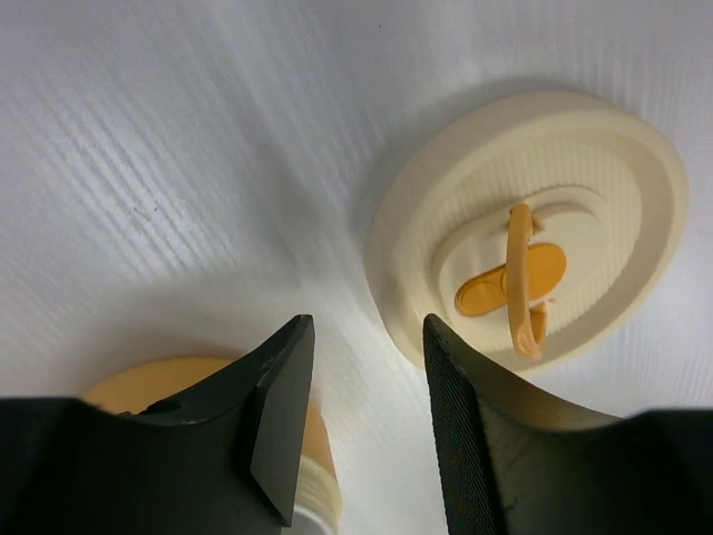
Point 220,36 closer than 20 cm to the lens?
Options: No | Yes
Yes
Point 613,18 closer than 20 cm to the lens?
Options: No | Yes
Yes
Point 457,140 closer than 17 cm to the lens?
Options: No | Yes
Yes
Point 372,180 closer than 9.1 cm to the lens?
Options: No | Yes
No
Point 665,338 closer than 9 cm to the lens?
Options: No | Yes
No
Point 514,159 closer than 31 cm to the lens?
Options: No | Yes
Yes
